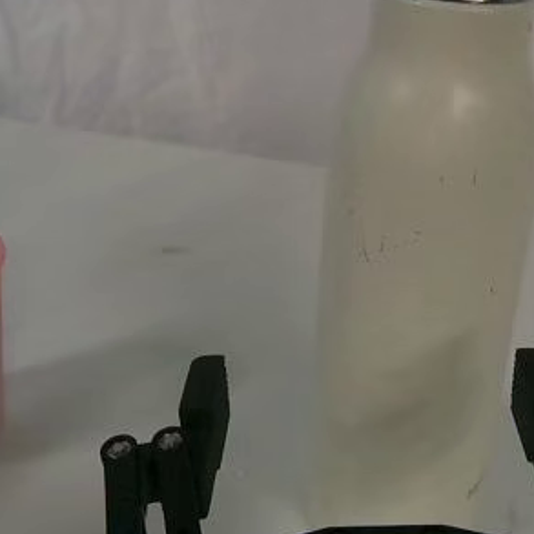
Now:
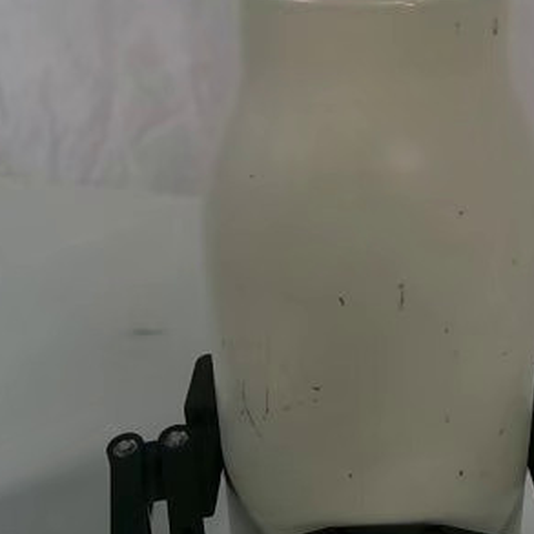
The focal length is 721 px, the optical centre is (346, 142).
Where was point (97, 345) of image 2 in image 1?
[132, 258]
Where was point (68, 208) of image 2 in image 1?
[84, 151]
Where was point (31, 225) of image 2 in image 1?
[54, 163]
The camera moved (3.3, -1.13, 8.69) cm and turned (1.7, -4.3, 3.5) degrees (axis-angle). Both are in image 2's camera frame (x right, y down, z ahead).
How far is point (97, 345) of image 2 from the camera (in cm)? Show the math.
Same point in image 1: (132, 258)
Lens distortion: small
Corrected for the turn = (132, 258) rotated by (-1.7, 4.3, -3.5) degrees = (197, 289)
Shift in x = 197 - 97 = 100 px
Pixels from centre = 197 - 346 = -149 px
Depth = (focal length * move right - pixels from centre * move ahead) / shift = (721 * 3.3 - (-149) * 8.69) / 100 = (2379.3 - (-1294.81)) / 100 = 3674.11 / 100 = 36.7 cm
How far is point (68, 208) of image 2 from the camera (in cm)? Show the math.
Same point in image 1: (84, 151)
Lens distortion: small
Corrected for the turn = (84, 151) rotated by (-1.7, 4.3, -3.5) degrees = (145, 186)
Shift in x = 145 - 68 = 77 px
Pixels from centre = 145 - 346 = -201 px
Depth = (focal length * move right - pixels from centre * move ahead) / shift = (721 * 3.3 - (-201) * 8.69) / 77 = (2379.3 - (-1746.69)) / 77 = 4125.99 / 77 = 53.6 cm
